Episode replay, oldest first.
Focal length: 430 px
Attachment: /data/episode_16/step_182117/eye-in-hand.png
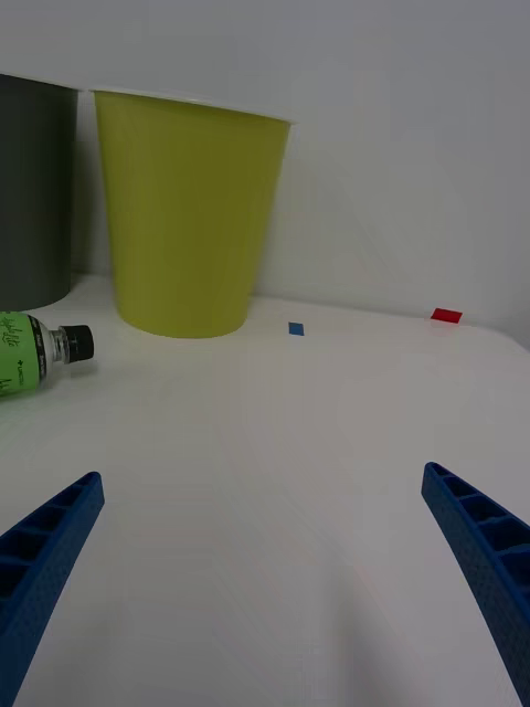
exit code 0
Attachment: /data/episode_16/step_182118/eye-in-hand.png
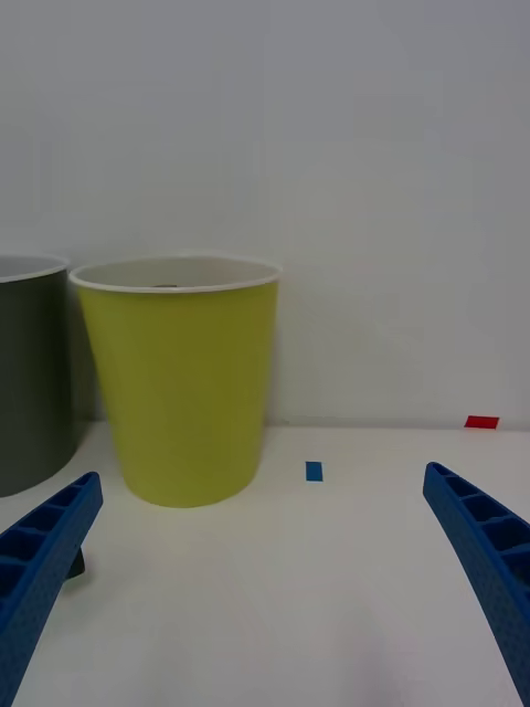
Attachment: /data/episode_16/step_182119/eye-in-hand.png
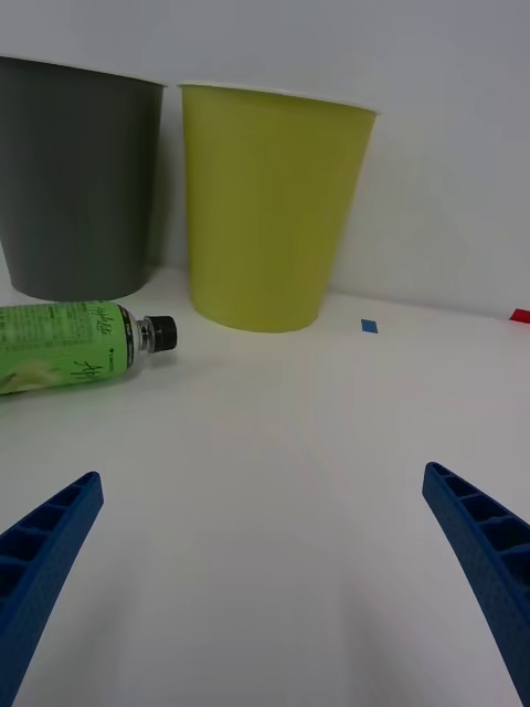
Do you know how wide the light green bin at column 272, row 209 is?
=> Something like 17.2 cm.
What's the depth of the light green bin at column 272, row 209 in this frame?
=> Approximately 40.7 cm.
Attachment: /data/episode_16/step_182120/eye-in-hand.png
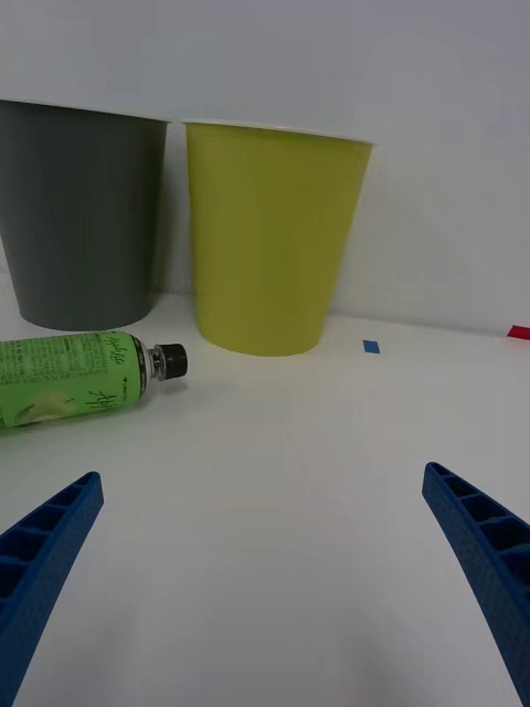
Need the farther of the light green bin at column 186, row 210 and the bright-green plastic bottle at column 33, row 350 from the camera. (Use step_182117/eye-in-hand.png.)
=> The light green bin is the more distant one.
